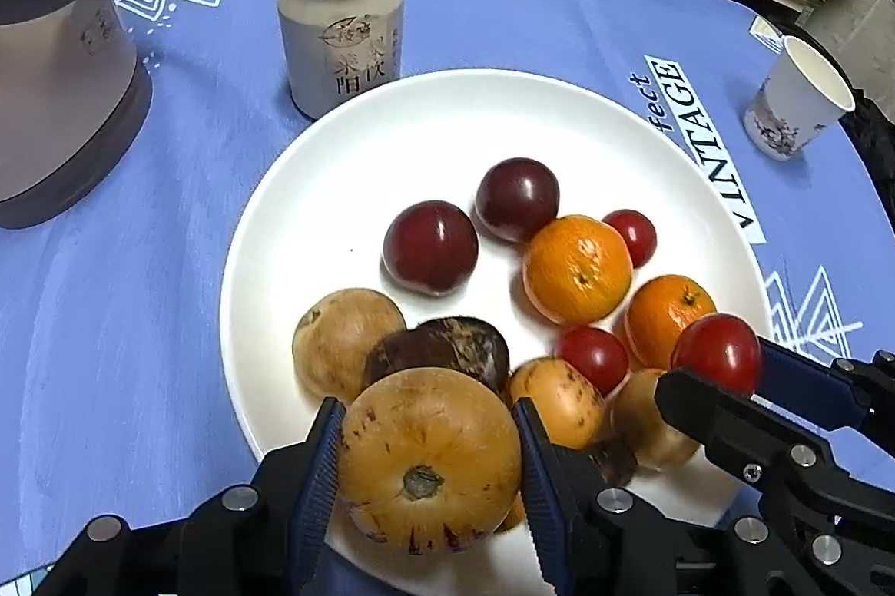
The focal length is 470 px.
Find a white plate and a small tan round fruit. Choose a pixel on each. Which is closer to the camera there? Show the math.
White plate: pixel (412, 140), depth ≈ 23.6 cm
Small tan round fruit: pixel (339, 330), depth ≈ 15.7 cm
Compare the depths: 15.7 < 23.6
Closer to the camera: small tan round fruit
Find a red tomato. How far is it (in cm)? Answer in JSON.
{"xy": [719, 348], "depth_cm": 11.1}
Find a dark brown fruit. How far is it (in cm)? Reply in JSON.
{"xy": [518, 191], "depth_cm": 19.9}
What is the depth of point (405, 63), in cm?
27.5
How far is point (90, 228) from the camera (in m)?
0.218
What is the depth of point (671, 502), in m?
0.171
